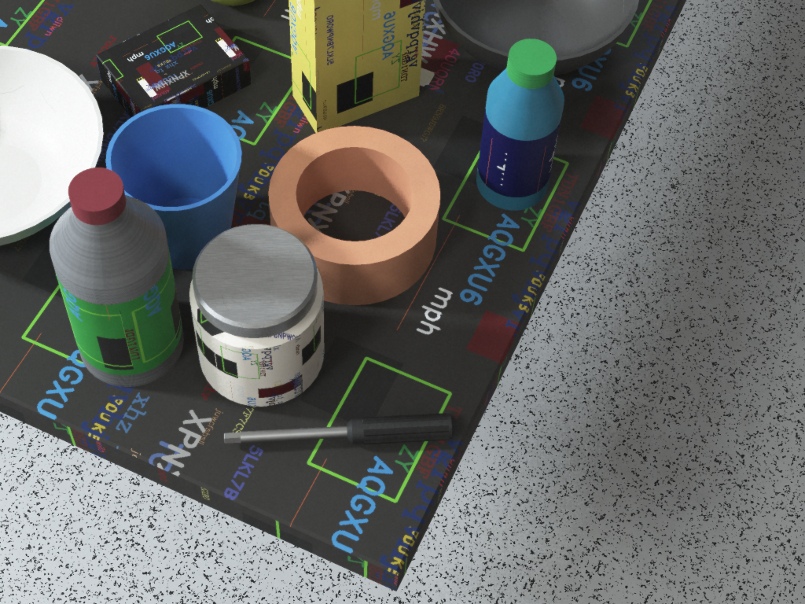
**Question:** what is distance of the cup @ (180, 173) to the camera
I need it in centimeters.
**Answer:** 98.0 cm.

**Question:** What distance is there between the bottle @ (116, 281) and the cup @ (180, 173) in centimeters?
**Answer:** 17.2 cm.

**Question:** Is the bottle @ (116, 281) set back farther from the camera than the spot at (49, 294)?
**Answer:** No.

